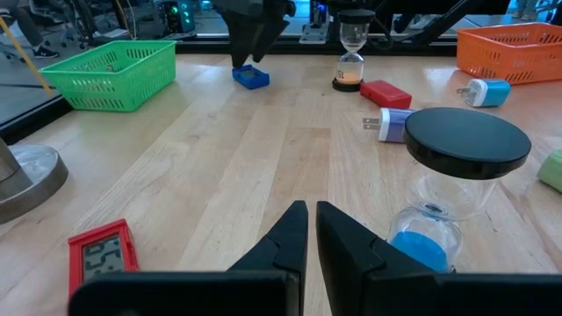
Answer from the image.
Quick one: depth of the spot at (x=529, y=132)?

29.4 centimetres

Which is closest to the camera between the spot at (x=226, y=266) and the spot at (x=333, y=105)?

the spot at (x=226, y=266)

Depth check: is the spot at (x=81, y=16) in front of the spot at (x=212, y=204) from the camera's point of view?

no

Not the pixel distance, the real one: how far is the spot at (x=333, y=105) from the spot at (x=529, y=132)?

21.0 centimetres

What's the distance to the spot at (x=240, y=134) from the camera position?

31.5 centimetres

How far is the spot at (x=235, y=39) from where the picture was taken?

37.1 centimetres

